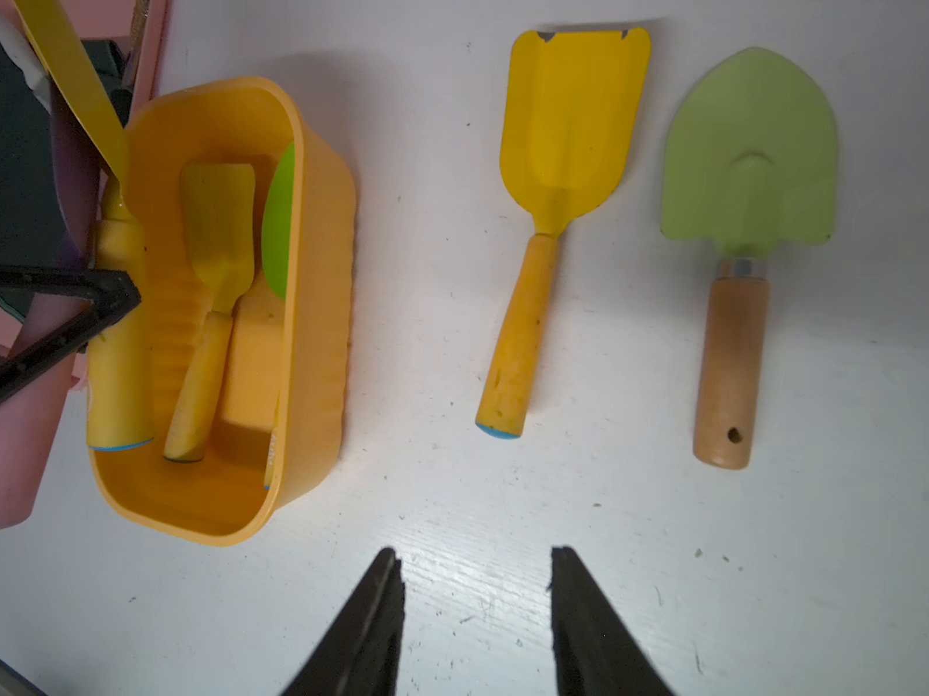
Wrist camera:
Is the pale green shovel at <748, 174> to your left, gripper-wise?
no

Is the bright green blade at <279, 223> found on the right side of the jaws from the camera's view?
no

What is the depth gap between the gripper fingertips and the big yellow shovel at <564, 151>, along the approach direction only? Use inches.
6.8 inches

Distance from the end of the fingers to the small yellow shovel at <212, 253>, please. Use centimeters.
28.8 centimeters

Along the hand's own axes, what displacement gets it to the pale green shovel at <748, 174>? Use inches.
right by 5.1 inches / up by 2.9 inches / forward by 5.4 inches

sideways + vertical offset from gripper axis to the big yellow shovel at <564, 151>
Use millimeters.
right by 50 millimeters / up by 81 millimeters

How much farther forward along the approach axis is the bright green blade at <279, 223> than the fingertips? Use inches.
8.0 inches

